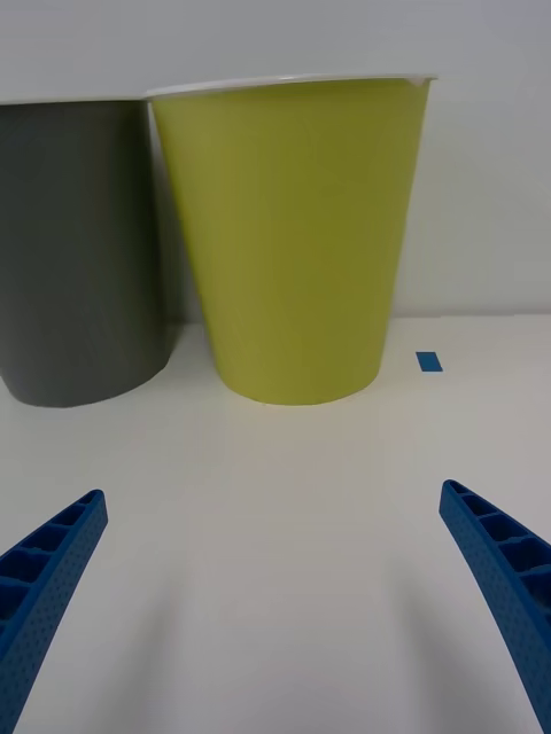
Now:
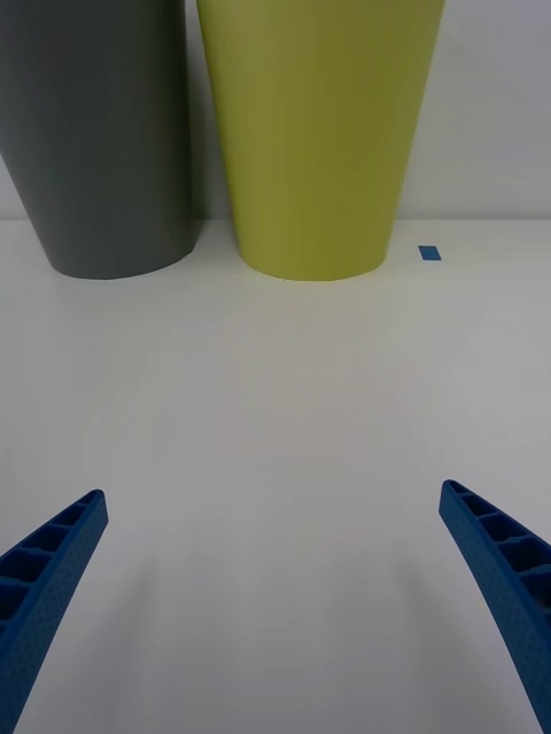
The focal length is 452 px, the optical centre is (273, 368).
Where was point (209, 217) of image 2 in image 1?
[186, 321]
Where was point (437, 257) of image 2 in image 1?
[438, 367]
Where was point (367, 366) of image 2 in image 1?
[364, 532]
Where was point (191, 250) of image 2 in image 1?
[165, 363]
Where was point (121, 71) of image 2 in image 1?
[74, 198]
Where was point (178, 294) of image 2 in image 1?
[145, 426]
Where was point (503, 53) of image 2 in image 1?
[488, 154]
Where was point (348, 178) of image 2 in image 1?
[331, 298]
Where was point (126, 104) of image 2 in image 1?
[82, 230]
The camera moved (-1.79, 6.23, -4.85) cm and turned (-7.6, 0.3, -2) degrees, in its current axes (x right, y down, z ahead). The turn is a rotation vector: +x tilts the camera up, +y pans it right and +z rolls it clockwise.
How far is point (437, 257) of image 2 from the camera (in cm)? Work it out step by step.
In image 1: (438, 367)
Lens distortion: small
With the camera's turn undone = (438, 367) rotated by (7.6, -0.3, 2) degrees = (438, 313)
Disparity in y = 313 - 257 = 56 px
Pixels from centre = 313 - 368 = -55 px
Depth = (focal length * move down - pixels from centre * move ahead) / disparity = (452 * 6.23 - (-55) * (-4.85)) / 56 = (2815.96 - 266.75) / 56 = 2549.21 / 56 = 45.5 cm
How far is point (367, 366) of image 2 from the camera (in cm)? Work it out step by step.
In image 1: (364, 532)
Lens distortion: small
With the camera's turn undone = (364, 532) rotated by (7.6, -0.3, 2) degrees = (354, 470)
Disparity in y = 470 - 366 = 104 px
Pixels from centre = 470 - 368 = 102 px
Depth = (focal length * move down - pixels from centre * move ahead) / disparity = (452 * 6.23 - 102 * (-4.85)) / 104 = (2815.96 - (-494.7)) / 104 = 3310.66 / 104 = 31.8 cm
